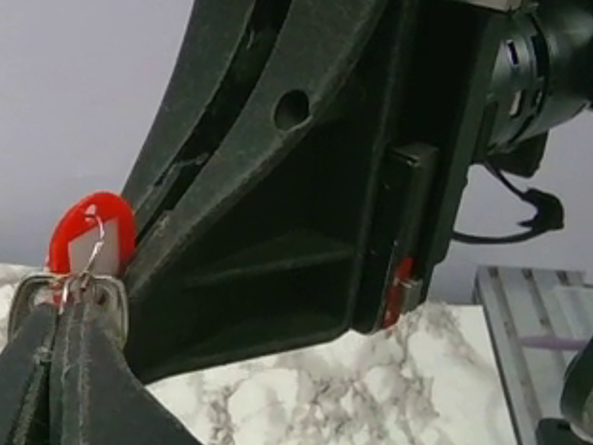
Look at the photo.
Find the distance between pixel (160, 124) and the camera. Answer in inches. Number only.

7.8

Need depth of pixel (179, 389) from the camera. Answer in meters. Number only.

0.636

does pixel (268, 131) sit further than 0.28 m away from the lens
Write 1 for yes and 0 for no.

0

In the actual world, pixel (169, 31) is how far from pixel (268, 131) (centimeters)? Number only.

57.6

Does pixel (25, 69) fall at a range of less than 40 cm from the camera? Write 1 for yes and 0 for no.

0

